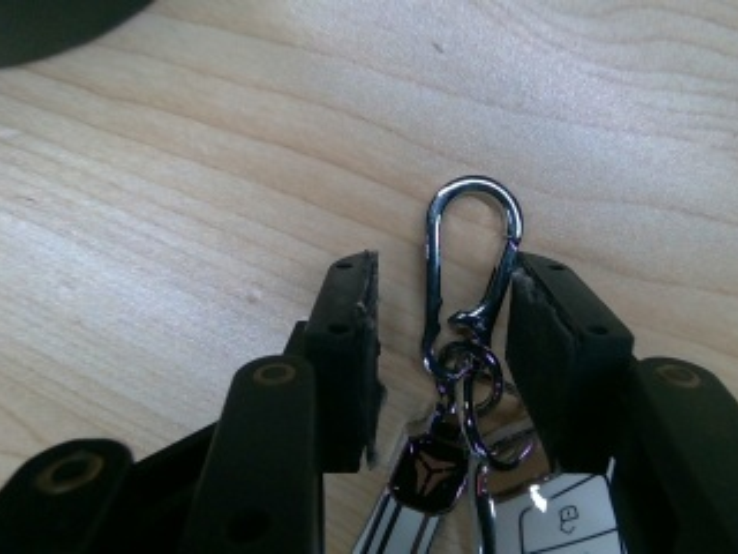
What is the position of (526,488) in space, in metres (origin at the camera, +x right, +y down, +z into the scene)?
(0.033, 0.043, 0.101)

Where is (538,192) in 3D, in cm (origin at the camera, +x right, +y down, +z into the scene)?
(3.9, -1.9, 11.2)

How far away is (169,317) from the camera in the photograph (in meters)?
0.118

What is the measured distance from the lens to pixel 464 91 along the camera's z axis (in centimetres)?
11.0

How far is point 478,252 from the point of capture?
4.47 inches

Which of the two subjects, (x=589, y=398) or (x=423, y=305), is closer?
(x=589, y=398)

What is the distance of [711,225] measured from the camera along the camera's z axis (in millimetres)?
111

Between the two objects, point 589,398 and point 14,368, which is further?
point 14,368

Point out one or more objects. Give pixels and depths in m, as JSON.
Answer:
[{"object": "silver carabiner clip", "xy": [469, 259], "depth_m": 0.114}, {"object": "dangling fob", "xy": [423, 478], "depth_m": 0.110}]

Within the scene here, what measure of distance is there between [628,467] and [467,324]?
0.052 meters

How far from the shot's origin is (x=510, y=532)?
10.2 cm

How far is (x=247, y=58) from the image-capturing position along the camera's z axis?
0.362 feet

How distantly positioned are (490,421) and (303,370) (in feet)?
0.170

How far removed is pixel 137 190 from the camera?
0.376 ft

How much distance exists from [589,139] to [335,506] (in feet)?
0.344

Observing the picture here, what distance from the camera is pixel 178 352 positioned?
0.390 feet

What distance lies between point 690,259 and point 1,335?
160 millimetres
